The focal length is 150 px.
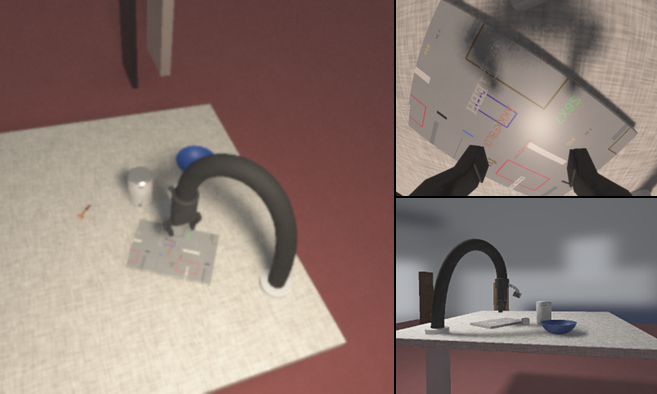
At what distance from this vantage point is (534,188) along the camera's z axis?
18.2 centimetres

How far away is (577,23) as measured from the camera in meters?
0.112

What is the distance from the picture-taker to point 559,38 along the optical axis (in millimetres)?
119

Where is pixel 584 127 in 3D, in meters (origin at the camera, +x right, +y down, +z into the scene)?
(0.055, 0.028, 0.137)

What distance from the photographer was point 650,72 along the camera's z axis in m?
0.117

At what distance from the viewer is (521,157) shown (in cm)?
15.9

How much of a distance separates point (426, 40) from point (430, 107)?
0.235 feet

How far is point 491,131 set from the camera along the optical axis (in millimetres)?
149

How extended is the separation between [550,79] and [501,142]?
8.3 cm

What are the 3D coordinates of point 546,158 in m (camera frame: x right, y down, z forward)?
(0.021, 0.065, 0.156)

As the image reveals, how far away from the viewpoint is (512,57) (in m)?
0.119

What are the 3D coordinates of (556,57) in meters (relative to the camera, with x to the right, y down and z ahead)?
(0.025, -0.035, 0.126)

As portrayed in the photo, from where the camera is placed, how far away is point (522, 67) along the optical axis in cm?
12.1

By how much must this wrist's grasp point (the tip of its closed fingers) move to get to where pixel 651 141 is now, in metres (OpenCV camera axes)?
(0.165, 0.020, 0.057)

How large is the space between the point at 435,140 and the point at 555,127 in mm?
149

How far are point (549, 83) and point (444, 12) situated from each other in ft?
0.371

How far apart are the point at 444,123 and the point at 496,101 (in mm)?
73

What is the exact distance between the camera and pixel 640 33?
0.346 ft

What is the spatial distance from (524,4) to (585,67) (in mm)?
75
